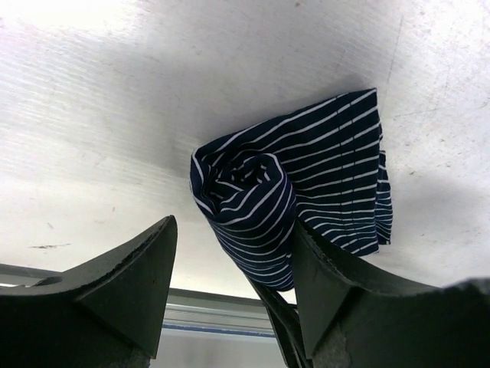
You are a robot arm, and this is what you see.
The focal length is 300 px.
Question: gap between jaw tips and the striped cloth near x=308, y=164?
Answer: My estimate: 47 mm.

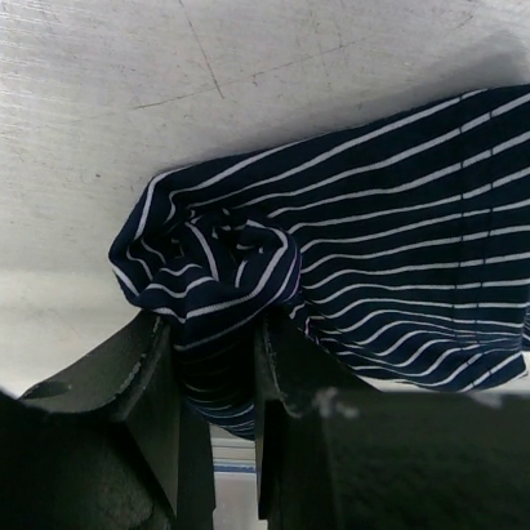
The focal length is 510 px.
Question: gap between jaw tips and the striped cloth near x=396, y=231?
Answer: My estimate: 52 mm.

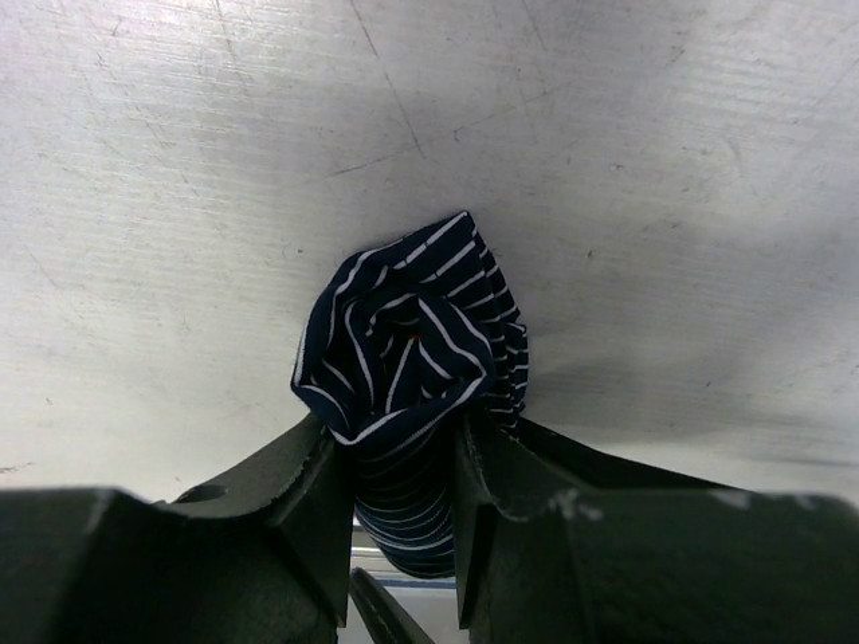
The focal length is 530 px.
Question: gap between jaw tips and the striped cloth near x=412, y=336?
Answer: My estimate: 25 mm.

